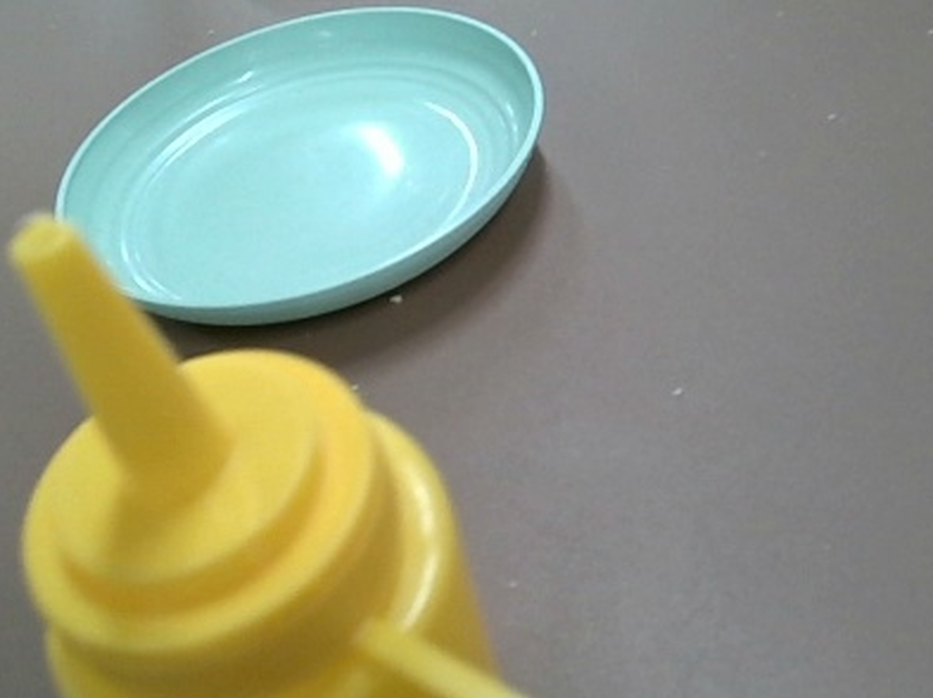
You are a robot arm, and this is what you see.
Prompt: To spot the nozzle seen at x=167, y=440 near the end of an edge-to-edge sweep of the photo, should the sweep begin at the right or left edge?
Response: right

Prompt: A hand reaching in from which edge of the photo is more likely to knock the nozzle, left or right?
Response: left

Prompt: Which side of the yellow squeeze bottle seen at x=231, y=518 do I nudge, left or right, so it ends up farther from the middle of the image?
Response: right

